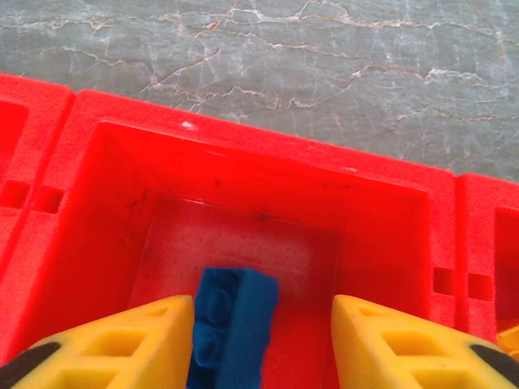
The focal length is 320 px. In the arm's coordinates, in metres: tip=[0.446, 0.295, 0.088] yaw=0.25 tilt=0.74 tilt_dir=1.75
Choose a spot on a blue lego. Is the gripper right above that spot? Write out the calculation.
Blue lego: pixel (231, 324)
Where the gripper would land: (258, 304)
Gap right in the picture: about -0.010 m
Gap up in the picture: about -0.008 m
Picture right, in the arm's axes = (cos(yaw), sin(yaw)) = (cos(0.25), sin(0.25)) = (0.969, 0.247)
Picture up, in the arm's axes = (-sin(yaw), cos(yaw)) = (-0.247, 0.969)
Move = gap right * picture right + gap up * picture up = -0.010 * (0.969, 0.247) + (-0.008) * (-0.247, 0.969) = (-0.008, -0.010) m
Goal = tip + move = (0.446, 0.295) + (-0.008, -0.010) = (0.438, 0.285) m
Length of the move = sqrt((-0.008)^2 + (-0.010)^2) = 0.013 m
Lined up (within 0.02 m)? 0.013 < 0.02, so yes
